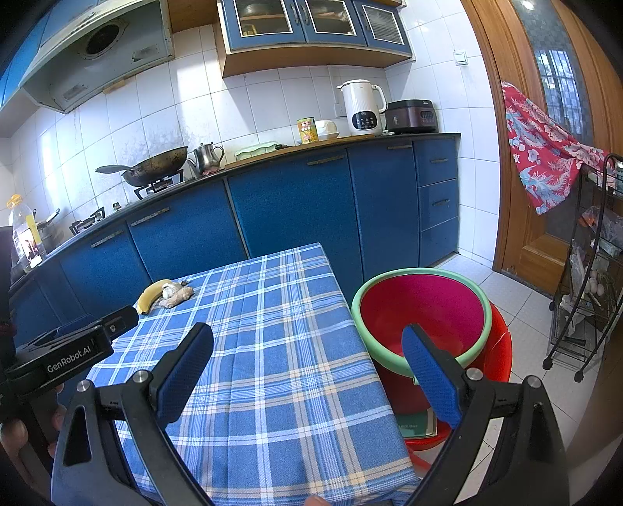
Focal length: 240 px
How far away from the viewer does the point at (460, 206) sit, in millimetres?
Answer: It's 1243 mm away.
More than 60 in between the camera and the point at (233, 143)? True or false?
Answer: False
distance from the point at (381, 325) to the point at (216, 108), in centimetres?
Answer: About 125.7 cm apart.
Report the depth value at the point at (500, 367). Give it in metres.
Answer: The depth is 0.258 m.
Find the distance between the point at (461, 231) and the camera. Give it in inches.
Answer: Maybe 51.0 in.
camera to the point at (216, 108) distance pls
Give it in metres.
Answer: Depth: 1.018 m.
